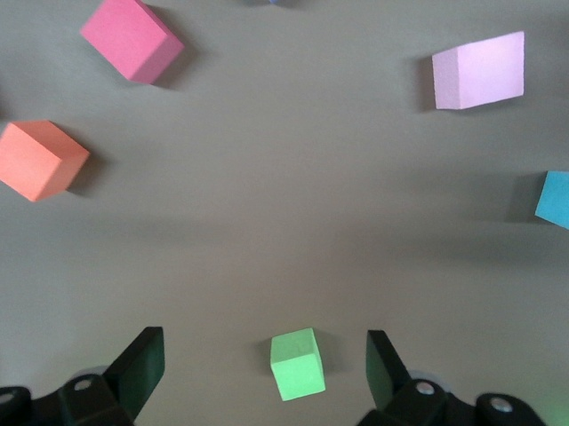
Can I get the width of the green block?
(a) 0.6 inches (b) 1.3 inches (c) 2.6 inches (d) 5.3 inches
c
